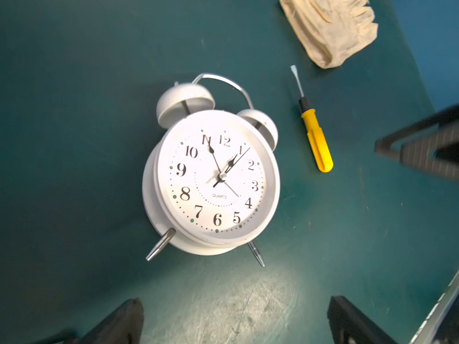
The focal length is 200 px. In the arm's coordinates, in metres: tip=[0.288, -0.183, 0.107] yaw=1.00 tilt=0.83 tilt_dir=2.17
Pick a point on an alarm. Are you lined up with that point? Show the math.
Alarm: pixel (214, 181)
Spot straight below the gripper: (197, 274)
Gap right in the picture ~ -0.001 m
Gap up in the picture ~ 0.066 m
Picture right, in the arm's axes = (cos(yaw), sin(yaw)) = (cos(1.00), sin(1.00)) = (0.540, 0.841)
Picture up, in the arm's axes = (-sin(yaw), cos(yaw)) = (-0.841, 0.540)
Move = gap right * picture right + gap up * picture up = -0.001 * (0.540, 0.841) + 0.066 * (-0.841, 0.540) = (-0.056, 0.035) m
Target = tip + move = (0.288, -0.183) + (-0.056, 0.035) = (0.232, -0.148) m
Distance to move = sqrt((-0.056)**2 + 0.035**2) = 0.066 m
Lined up (within 0.02 m)? 0.066 >= 0.02, so no
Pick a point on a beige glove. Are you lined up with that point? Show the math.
Beige glove: pixel (333, 30)
Spot straight below the gripper: (197, 274)
Gap right in the picture ~ 0.201 m
Gap up in the picture ~ 0.341 m
Picture right, in the arm's axes = (cos(yaw), sin(yaw)) = (cos(1.00), sin(1.00)) = (0.540, 0.841)
Picture up, in the arm's axes = (-sin(yaw), cos(yaw)) = (-0.841, 0.540)
Move = gap right * picture right + gap up * picture up = 0.201 * (0.540, 0.841) + 0.341 * (-0.841, 0.540) = (-0.178, 0.353) m
Target = tip + move = (0.288, -0.183) + (-0.178, 0.353) = (0.110, 0.170) m
Distance to move = sqrt((-0.178)**2 + 0.353**2) = 0.395 m
Lined up (within 0.02 m)? 0.395 >= 0.02, so no
